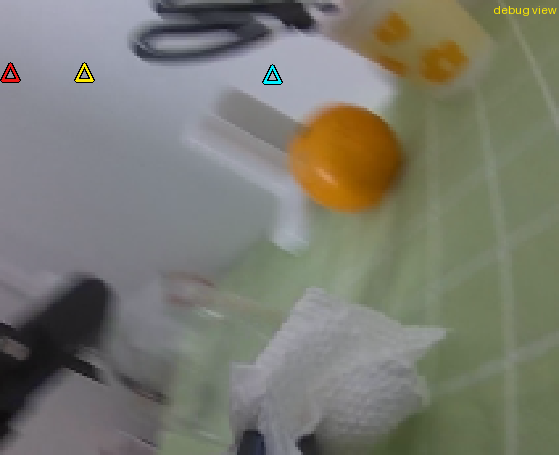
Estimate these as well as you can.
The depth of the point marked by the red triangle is 39 centimetres.
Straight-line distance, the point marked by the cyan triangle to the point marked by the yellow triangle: 16 centimetres.
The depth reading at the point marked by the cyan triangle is 35 centimetres.
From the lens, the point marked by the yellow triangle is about 38 centimetres away.
